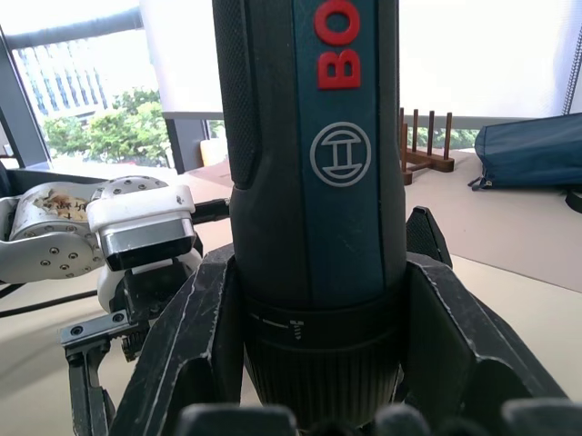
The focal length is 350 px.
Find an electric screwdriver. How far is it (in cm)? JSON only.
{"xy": [307, 67], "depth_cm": 6.2}
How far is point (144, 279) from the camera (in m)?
0.182
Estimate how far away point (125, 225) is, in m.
0.154
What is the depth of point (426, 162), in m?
0.595
